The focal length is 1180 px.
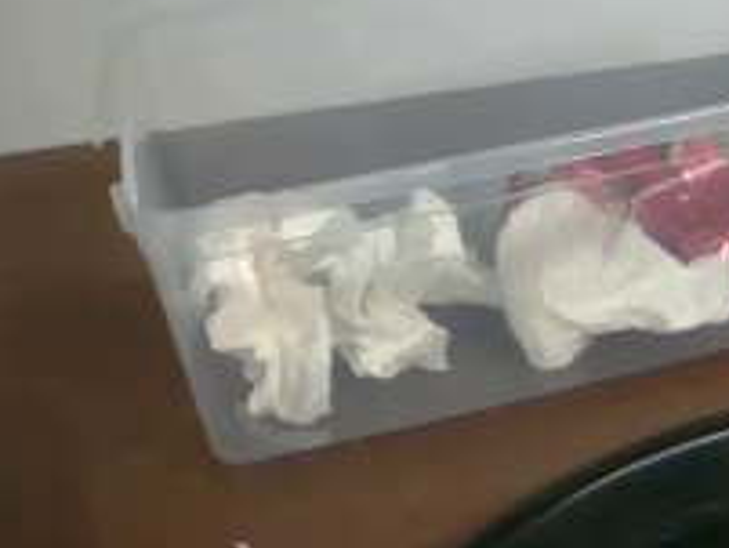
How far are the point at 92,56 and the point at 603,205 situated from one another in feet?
1.15

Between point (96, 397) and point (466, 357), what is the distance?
139mm

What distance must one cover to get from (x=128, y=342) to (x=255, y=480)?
10.3 cm

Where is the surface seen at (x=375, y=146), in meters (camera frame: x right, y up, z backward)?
(0.006, 0.058, -0.538)

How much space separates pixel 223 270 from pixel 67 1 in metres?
0.32

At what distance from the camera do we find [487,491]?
0.36 metres

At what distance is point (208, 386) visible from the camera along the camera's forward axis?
361 mm

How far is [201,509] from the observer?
1.212ft

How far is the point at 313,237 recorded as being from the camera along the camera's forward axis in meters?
0.33

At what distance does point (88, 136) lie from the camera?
2.082 feet

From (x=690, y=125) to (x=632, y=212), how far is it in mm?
33

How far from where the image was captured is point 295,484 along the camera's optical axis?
1.226 ft

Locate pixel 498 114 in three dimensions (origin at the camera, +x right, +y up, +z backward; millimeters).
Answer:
(65, 77, -566)

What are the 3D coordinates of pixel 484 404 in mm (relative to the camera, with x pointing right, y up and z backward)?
(40, -43, -389)

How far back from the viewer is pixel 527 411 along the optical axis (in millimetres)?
389

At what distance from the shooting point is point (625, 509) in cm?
32.4

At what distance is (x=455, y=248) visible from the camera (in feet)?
1.14
